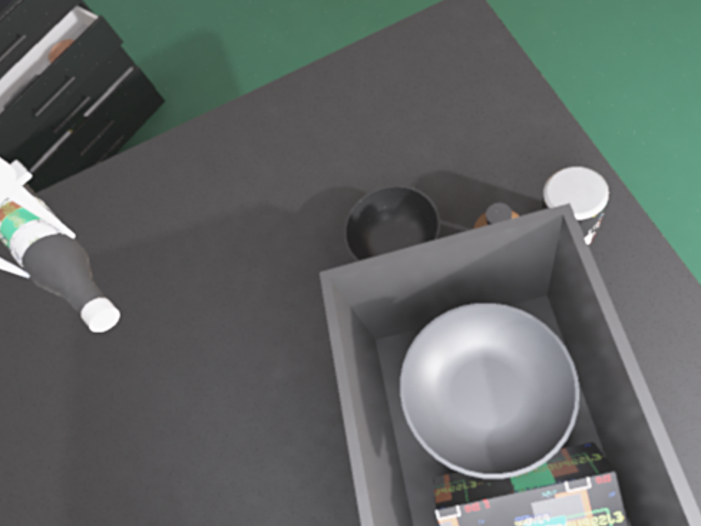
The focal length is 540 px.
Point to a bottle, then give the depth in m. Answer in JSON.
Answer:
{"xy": [52, 260], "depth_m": 0.580}

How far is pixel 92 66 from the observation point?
5.464 feet

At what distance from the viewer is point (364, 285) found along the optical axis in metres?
0.583

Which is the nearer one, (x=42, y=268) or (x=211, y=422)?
(x=42, y=268)

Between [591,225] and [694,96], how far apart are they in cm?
116.9

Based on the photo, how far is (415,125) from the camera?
0.885m

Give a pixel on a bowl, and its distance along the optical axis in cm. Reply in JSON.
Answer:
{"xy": [390, 222], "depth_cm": 81.2}

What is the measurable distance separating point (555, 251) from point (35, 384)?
0.798 meters

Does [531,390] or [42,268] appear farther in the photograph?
[42,268]

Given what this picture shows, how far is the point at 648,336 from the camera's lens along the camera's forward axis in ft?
2.144

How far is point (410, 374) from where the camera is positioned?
52.3 centimetres

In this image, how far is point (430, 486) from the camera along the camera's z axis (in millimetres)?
643

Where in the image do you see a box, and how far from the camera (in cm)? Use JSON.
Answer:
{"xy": [533, 520], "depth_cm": 49.2}

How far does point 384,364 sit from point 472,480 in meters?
0.222

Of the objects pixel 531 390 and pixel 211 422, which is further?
pixel 211 422

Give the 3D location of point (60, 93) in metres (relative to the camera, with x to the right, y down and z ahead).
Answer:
(-0.826, -0.482, 1.600)

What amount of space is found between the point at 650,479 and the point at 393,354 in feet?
1.136

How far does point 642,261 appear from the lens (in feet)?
2.279

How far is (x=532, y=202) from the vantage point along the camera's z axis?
772 mm

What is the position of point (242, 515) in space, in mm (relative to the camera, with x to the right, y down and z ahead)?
(-139, 327, 691)
